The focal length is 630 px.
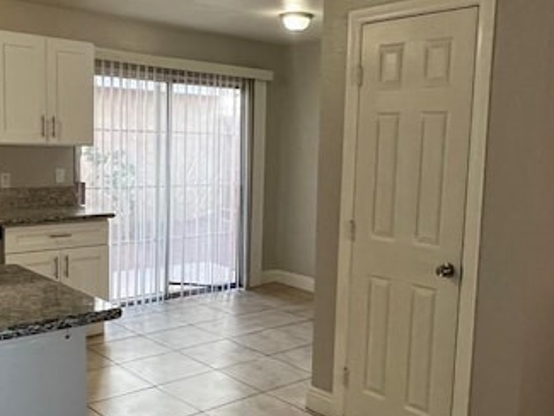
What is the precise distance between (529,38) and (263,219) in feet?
13.7

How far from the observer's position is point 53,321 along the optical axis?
1.88m

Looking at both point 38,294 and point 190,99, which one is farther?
point 190,99

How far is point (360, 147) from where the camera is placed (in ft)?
10.2

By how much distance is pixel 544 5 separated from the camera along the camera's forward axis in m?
2.49

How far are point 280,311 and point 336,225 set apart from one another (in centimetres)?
242

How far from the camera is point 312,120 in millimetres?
6221

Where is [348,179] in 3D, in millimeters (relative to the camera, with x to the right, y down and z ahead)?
(358, -141, 3179)

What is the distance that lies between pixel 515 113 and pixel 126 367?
278cm

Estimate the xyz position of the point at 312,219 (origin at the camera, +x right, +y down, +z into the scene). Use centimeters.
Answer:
(35, 11, 621)

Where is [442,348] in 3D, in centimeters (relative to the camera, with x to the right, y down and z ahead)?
(75, 64, 286)

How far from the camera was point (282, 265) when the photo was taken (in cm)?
664

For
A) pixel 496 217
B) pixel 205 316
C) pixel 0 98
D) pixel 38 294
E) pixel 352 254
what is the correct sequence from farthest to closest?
pixel 205 316, pixel 0 98, pixel 352 254, pixel 496 217, pixel 38 294

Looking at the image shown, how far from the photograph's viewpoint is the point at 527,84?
8.32 feet

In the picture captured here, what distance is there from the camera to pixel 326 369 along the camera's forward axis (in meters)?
3.36

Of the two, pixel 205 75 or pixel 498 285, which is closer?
pixel 498 285

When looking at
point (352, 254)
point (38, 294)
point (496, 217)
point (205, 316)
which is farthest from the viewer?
point (205, 316)

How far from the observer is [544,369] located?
9.20 ft

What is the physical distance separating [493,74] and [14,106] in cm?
317

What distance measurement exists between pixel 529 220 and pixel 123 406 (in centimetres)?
229

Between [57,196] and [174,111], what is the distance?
1.36 metres

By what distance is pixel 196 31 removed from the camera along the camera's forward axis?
5.70 metres

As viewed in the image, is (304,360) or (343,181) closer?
(343,181)
